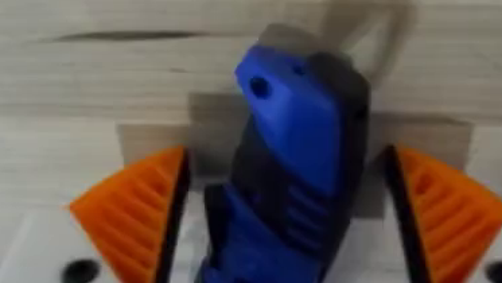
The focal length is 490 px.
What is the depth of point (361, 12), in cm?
17.1
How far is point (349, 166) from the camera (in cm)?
15.9
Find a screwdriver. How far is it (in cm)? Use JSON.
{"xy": [281, 202], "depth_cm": 16.8}
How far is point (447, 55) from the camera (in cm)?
17.8
